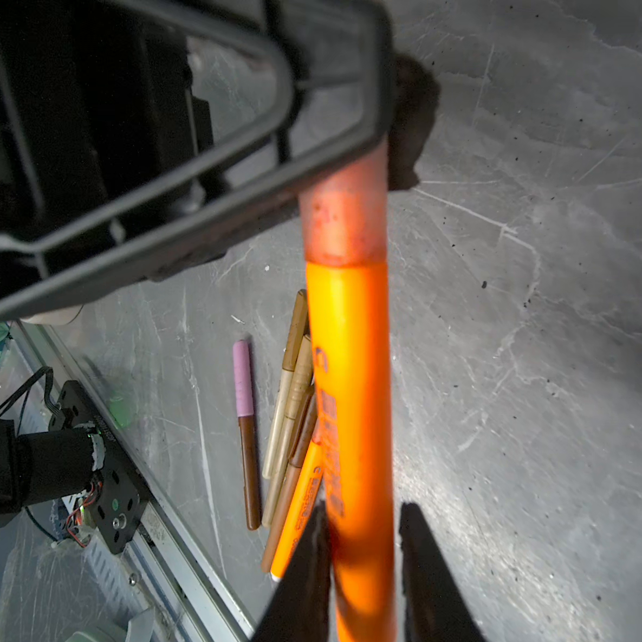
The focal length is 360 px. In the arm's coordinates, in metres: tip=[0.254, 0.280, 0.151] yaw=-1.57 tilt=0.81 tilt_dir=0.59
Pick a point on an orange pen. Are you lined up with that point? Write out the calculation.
Orange pen: at (349, 394)
Going straight down, the gripper lands at: (480, 445)
Gap right in the picture ≈ 0.013 m (measured in the arm's xy plane; from this camera angle, the point appears left of the landing spot)
Gap up in the picture ≈ 0.031 m
Picture right, in the arm's axes = (cos(yaw), sin(yaw)) = (cos(-1.57), sin(-1.57)) = (0.001, -1.000)
Picture up, in the arm's axes = (-sin(yaw), cos(yaw)) = (1.000, 0.001)
Move = gap right * picture right + gap up * picture up = 0.013 * (0.001, -1.000) + 0.031 * (1.000, 0.001) = (0.031, -0.013) m
Goal = tip + move = (0.254, 0.280) + (0.031, -0.013) = (0.285, 0.267) m
Length of the move = sqrt(0.031^2 + (-0.013)^2) = 0.034 m
Lined up (within 0.02 m)? 0.034 >= 0.02, so no
